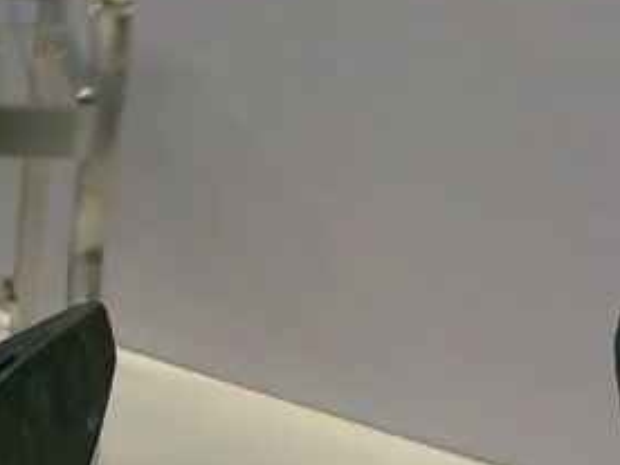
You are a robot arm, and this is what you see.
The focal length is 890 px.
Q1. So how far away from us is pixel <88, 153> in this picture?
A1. around 48.8 centimetres

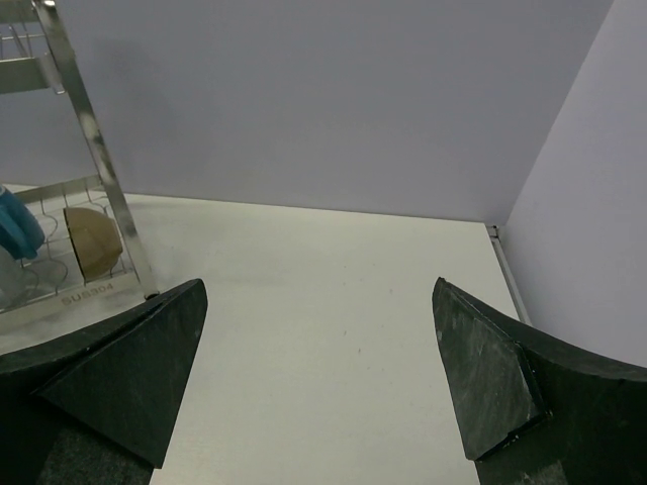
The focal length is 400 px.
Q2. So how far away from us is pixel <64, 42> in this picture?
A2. around 41.3 centimetres

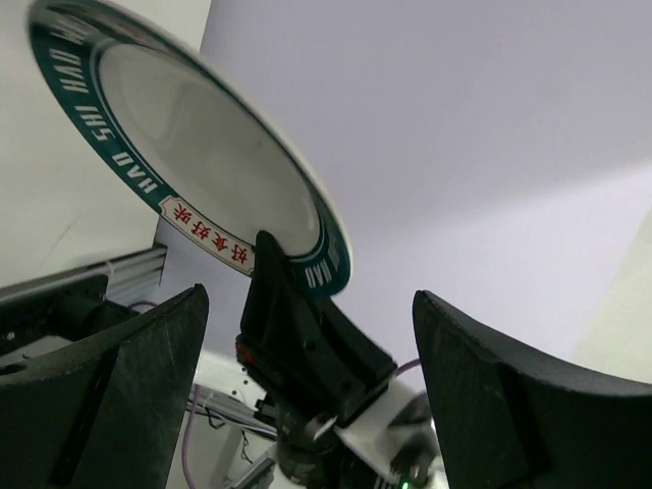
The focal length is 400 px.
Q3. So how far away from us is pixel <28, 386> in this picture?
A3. around 6.0 centimetres

